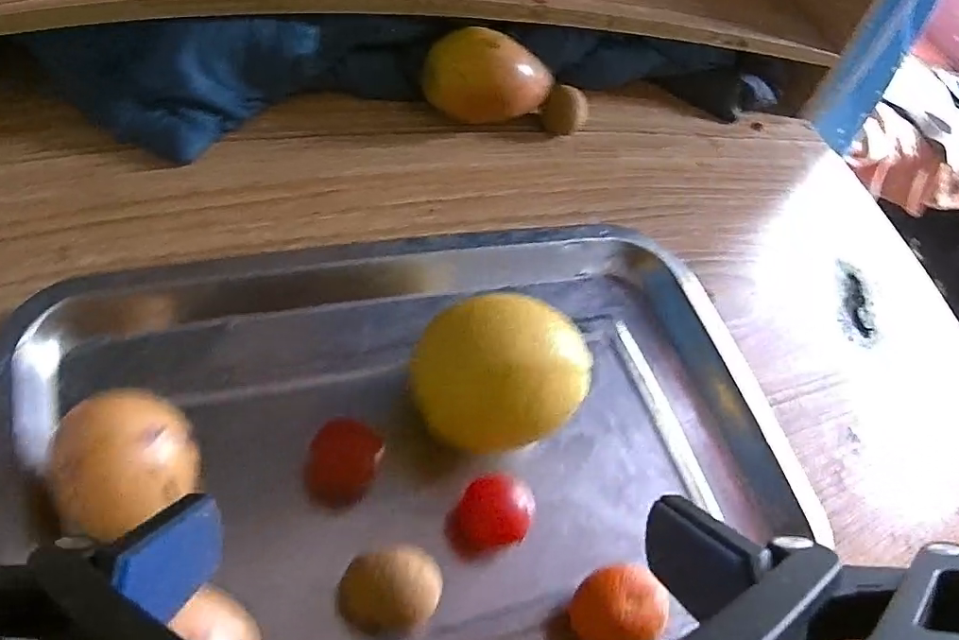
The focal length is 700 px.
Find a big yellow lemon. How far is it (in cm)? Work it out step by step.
Pixel: (499, 372)
Edge pixels: (417, 412), (579, 331)
Apparent size = √((579 - 417)² + (412 - 331)²) = 181 px
Real size ≈ 6.2 cm
Depth = focal length × real size / apparent size = 700 × 6.2 / 181 = 24.0 cm
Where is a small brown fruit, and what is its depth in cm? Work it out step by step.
Pixel: (390, 590)
Edge pixels: (336, 591), (441, 591)
Apparent size = 441 - 336 = 105 px
Real size ≈ 3.2 cm
Depth = focal length × real size / apparent size = 700 × 3.2 / 105 = 21.3 cm
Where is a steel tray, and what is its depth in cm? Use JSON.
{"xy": [651, 371], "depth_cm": 29.4}
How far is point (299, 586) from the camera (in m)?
0.210
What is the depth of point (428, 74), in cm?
33.6
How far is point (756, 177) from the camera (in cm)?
41.1
